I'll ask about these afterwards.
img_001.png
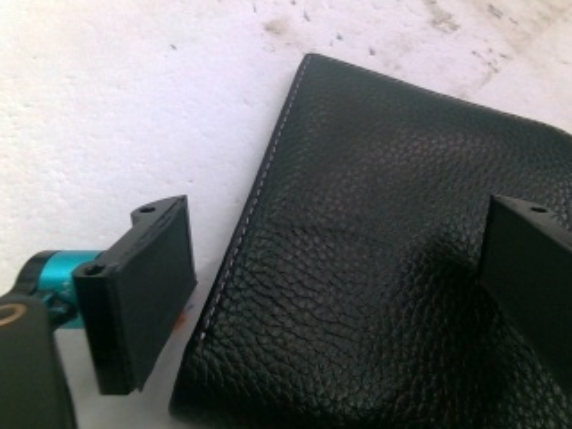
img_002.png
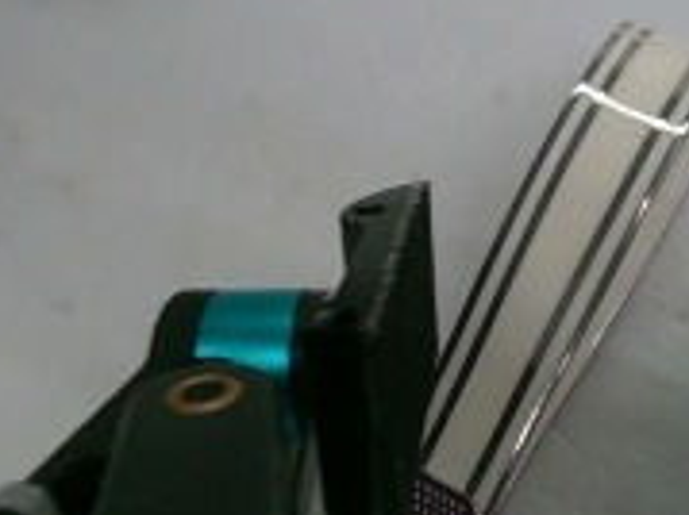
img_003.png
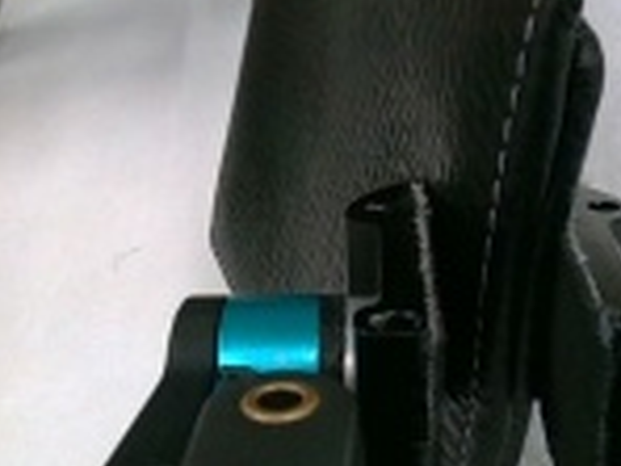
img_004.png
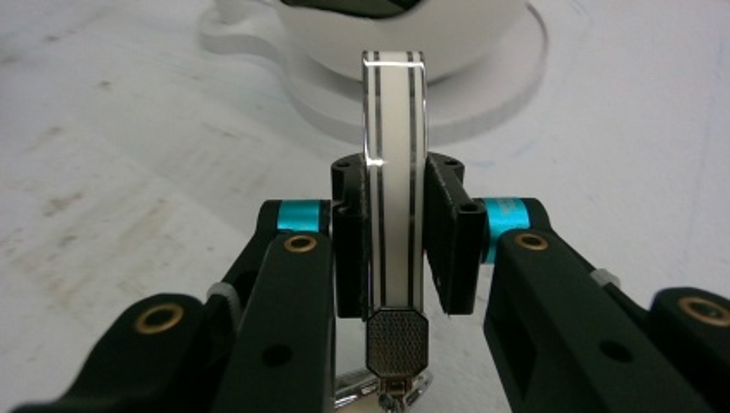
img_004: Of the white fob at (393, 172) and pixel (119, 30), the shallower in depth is the white fob at (393, 172).
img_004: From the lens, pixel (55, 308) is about 17.3 cm away.
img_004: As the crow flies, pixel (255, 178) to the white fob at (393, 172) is 12.6 cm.
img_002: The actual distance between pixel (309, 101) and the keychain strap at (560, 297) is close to 6.3 cm.
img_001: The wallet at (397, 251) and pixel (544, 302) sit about 3.2 cm from each other.
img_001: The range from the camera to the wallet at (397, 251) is 9.3 cm.
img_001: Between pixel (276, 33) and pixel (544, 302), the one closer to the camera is pixel (544, 302).
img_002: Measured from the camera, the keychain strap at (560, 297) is 10.0 cm away.
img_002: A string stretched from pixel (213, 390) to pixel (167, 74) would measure 9.4 cm.
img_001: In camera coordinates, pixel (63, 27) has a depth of 13.9 cm.
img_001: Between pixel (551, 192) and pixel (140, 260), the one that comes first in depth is pixel (140, 260).
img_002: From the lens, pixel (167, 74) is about 15.5 cm away.
